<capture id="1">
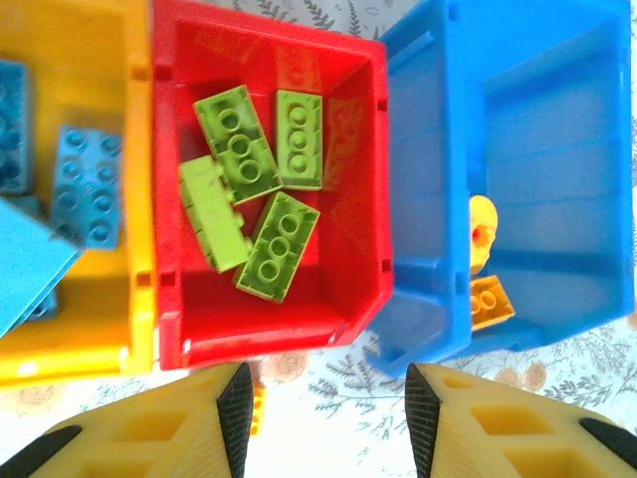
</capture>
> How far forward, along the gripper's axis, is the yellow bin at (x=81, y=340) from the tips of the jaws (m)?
0.080 metres
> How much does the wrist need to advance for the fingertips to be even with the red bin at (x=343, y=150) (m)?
0.176 metres
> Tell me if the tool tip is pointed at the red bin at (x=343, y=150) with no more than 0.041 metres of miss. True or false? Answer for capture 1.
True
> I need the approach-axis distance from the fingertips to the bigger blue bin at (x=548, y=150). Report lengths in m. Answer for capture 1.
0.222 metres
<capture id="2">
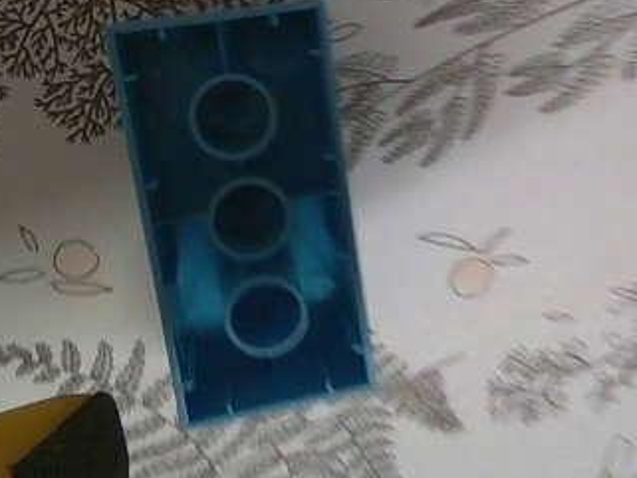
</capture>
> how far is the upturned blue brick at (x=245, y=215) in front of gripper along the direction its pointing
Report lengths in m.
0.033 metres
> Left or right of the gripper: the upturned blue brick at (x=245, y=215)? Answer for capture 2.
Left
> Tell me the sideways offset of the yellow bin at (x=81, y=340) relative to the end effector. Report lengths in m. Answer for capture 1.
0.121 metres to the left
